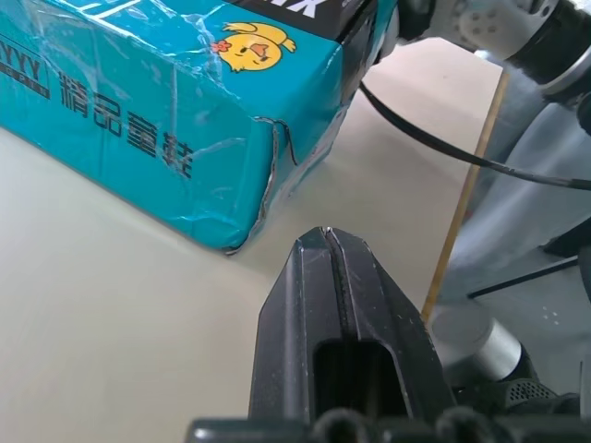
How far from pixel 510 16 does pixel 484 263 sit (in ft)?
2.108

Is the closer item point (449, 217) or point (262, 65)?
point (262, 65)

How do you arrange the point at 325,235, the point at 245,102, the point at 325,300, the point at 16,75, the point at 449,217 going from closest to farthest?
the point at 325,300 → the point at 325,235 → the point at 245,102 → the point at 16,75 → the point at 449,217

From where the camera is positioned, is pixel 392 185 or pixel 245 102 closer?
pixel 245 102

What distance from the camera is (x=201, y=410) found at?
5.55 inches

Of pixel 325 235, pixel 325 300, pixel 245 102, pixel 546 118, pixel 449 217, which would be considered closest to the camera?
pixel 325 300

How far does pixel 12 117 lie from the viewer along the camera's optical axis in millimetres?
190

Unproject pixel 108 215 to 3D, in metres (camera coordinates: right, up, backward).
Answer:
(-0.095, 0.005, -0.183)

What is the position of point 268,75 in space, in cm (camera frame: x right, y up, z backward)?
(-1.1, 5.7, -13.7)

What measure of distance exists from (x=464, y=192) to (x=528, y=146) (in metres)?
0.487

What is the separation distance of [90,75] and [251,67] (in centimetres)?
7.0

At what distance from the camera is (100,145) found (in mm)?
173

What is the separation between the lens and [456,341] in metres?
0.363

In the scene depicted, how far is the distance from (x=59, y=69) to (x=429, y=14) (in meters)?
0.238

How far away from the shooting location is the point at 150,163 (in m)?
0.166

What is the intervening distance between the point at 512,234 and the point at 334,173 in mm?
623

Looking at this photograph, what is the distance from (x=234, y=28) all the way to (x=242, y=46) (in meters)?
0.012

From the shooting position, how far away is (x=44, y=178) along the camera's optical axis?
18.7 centimetres

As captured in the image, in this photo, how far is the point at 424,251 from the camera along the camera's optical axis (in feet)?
0.772

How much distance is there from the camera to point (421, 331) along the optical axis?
6.3 centimetres

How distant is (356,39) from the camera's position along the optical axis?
163 millimetres

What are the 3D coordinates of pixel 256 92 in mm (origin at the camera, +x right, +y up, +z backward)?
(-15, 48, -131)

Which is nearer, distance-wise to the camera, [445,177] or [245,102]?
[245,102]
